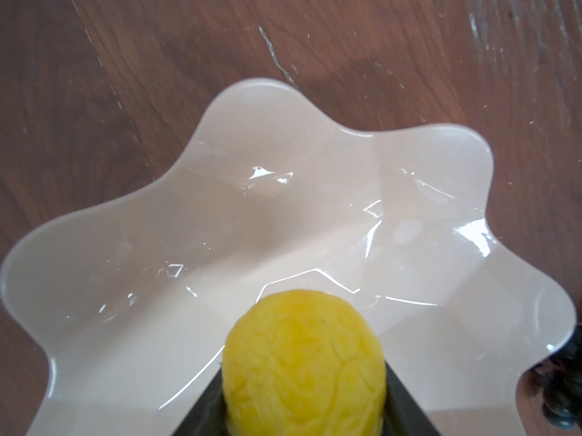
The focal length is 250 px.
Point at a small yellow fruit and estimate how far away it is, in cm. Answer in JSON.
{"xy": [302, 362], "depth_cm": 6.2}
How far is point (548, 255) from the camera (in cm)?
20.4
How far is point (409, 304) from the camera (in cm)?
16.1
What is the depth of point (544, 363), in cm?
19.7
